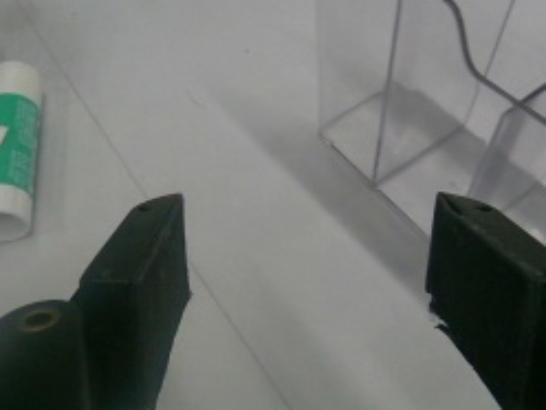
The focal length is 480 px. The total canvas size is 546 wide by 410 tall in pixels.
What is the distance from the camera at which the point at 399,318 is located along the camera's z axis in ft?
0.599

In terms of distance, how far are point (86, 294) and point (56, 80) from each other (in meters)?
0.239

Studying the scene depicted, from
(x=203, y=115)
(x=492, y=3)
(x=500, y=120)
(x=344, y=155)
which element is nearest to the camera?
(x=500, y=120)

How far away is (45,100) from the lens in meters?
0.263

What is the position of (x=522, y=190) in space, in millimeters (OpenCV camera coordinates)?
(70, -4, 136)

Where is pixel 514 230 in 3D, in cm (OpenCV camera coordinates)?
(4.2, 0.4, 8.4)

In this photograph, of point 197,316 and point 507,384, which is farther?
point 197,316

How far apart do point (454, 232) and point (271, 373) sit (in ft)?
0.353

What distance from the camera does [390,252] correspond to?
19.8 centimetres

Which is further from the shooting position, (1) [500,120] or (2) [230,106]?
(2) [230,106]

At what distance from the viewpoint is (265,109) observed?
0.246m

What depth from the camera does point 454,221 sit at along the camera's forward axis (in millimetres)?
90

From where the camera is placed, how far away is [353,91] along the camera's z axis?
18.4 cm

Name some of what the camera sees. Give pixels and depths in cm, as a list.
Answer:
- glue stick (7, 148): 21.2 cm
- organizer (505, 93): 12.3 cm

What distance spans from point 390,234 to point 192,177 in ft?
0.308

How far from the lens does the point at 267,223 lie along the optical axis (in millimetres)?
209

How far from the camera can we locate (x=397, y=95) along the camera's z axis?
160mm

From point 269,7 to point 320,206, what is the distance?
146 mm
